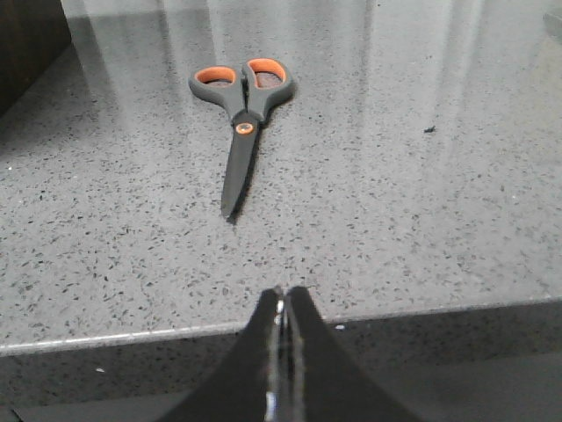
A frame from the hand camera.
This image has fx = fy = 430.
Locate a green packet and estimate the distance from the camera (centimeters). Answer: I can't see the green packet here.
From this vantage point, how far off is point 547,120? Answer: ~28.4 cm
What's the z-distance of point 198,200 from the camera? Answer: ~22.8 cm
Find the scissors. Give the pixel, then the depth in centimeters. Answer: 241,105, 29.6 cm
